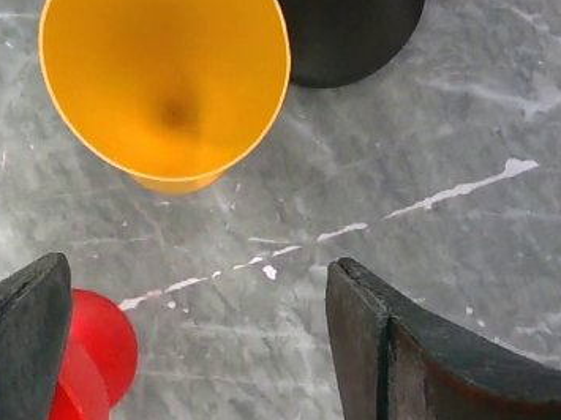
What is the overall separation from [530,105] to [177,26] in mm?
239

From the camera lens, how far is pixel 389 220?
37.7cm

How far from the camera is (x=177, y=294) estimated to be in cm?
35.8

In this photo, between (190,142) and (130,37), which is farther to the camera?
(190,142)

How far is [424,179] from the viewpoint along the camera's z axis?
0.381 meters

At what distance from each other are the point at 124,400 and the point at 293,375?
9.8 cm

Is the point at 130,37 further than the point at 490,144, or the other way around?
the point at 490,144

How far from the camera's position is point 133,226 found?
1.165ft

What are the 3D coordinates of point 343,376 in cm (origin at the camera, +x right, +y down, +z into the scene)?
(1.3, 3.5, 13.4)

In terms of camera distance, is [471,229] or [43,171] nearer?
[43,171]

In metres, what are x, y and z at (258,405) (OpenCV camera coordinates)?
(-0.013, 0.113, 0.363)

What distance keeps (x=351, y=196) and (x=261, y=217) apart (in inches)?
2.17

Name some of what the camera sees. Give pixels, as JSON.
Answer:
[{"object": "orange glass", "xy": [166, 56]}]

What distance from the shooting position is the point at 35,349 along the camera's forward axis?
11.4cm

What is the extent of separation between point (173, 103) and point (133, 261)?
0.101 meters

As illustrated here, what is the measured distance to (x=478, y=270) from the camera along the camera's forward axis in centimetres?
38.4

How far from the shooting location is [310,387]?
367mm

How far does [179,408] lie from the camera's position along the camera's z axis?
356mm
